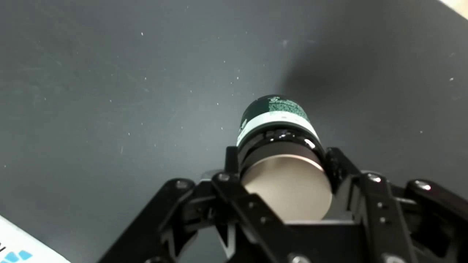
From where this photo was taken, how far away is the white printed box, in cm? 53.9
